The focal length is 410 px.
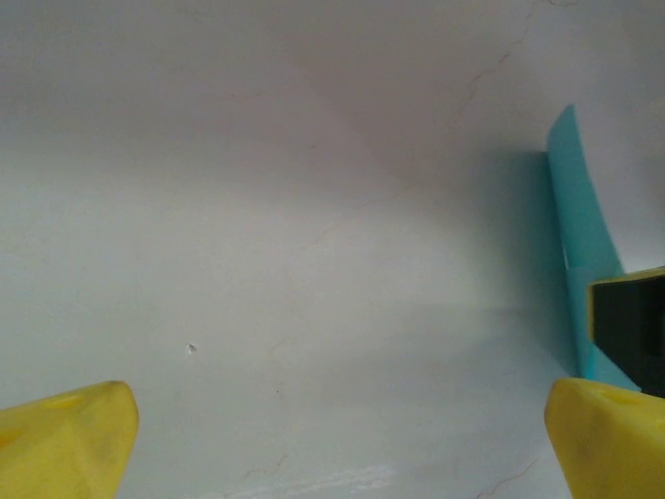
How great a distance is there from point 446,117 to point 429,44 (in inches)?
2.22

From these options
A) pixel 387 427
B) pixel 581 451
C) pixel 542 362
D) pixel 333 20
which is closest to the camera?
pixel 581 451

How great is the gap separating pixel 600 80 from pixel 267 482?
0.445 meters

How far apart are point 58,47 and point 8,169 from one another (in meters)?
0.064

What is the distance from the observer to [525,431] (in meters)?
0.283

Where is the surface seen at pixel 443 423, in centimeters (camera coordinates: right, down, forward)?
(6.9, 10.9, 25.4)

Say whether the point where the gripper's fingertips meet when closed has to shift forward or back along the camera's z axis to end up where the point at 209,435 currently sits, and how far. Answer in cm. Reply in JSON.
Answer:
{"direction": "forward", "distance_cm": 10.1}

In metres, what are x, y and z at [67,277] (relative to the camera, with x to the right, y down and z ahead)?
(-0.117, 0.012, 0.178)

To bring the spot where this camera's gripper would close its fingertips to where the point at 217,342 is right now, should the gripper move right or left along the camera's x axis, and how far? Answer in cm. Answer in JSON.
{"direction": "left", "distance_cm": 5.9}

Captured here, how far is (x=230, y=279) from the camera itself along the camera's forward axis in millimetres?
210

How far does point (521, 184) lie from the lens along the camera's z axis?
0.319 metres

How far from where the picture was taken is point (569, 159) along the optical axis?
1.048 ft

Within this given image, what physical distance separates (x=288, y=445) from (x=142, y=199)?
14.4cm

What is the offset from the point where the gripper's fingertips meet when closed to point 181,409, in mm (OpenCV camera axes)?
(-73, 40, 97)

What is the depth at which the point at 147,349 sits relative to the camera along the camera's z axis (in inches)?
7.40

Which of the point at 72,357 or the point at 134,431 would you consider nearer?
the point at 134,431

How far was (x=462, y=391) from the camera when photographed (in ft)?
0.866

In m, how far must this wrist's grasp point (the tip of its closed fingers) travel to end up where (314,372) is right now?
0.133

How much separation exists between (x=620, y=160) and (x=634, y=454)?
1.342 ft

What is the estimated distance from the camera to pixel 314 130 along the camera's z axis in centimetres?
24.4

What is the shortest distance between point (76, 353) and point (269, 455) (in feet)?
0.338

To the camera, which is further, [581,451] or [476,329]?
[476,329]

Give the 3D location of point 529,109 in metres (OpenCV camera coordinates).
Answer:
(0.163, -0.116, 0.337)

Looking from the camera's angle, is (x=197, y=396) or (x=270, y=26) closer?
(x=197, y=396)

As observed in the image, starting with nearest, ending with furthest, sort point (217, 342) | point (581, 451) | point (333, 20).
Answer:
point (581, 451) → point (217, 342) → point (333, 20)

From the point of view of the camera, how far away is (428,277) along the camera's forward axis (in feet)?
0.871

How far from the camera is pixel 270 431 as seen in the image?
0.207 m
